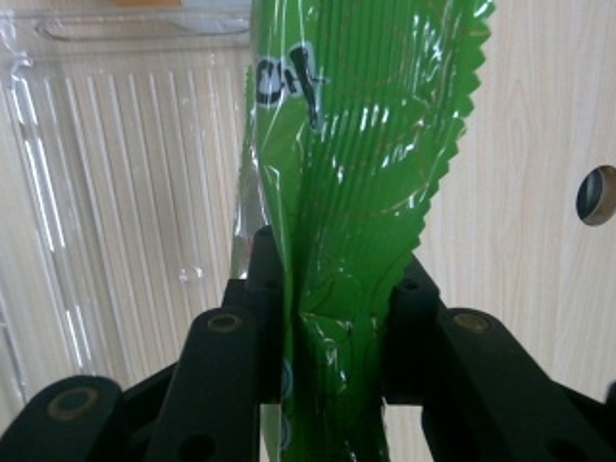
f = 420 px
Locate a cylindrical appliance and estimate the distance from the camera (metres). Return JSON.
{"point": null, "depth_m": null}
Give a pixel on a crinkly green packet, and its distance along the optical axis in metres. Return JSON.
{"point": [341, 193], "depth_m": 0.073}
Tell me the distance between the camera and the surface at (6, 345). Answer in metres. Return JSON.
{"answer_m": 0.229}
